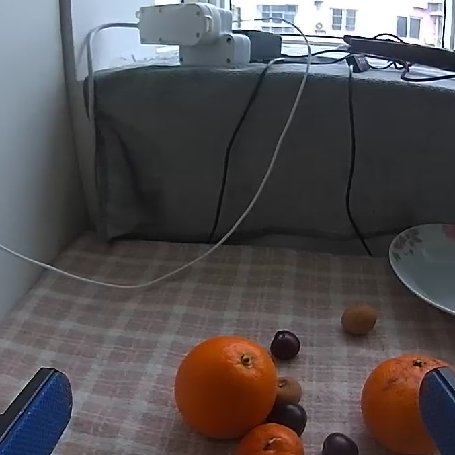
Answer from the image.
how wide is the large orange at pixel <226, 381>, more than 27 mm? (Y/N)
Y
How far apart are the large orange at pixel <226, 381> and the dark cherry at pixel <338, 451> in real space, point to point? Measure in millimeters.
About 83 mm.
